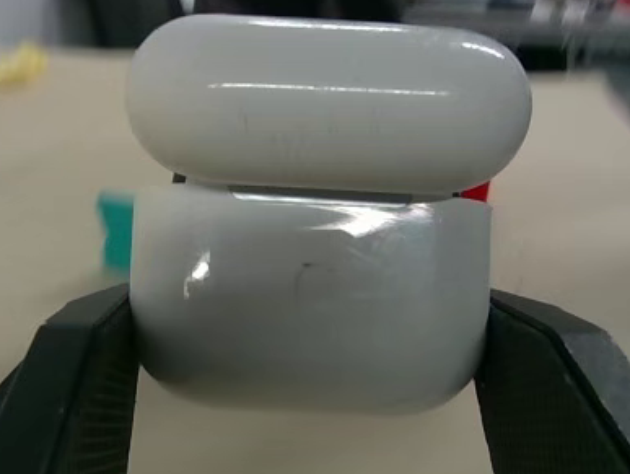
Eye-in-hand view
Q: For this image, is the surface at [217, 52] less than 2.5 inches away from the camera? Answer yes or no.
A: no
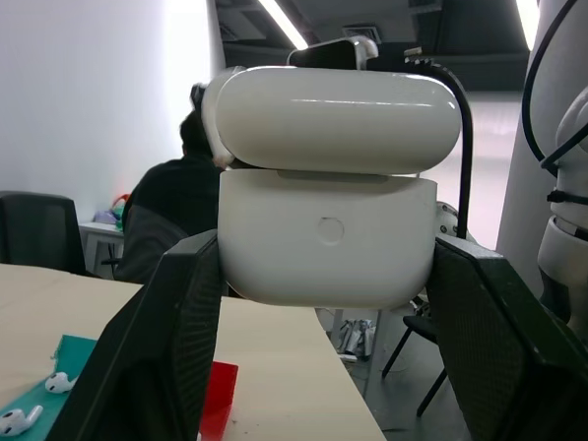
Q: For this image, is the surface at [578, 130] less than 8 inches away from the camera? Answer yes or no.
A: no
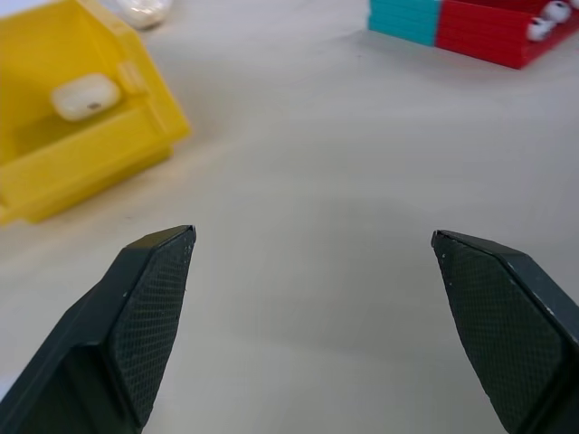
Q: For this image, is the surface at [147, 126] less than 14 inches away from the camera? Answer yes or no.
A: yes
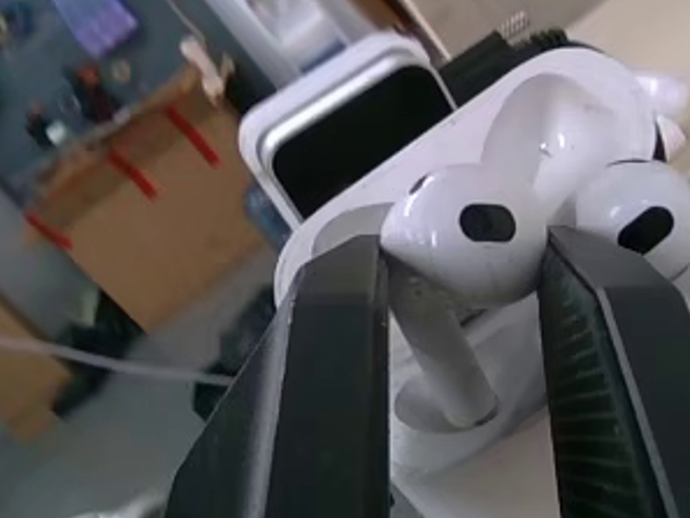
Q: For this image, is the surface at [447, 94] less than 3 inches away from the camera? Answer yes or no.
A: no
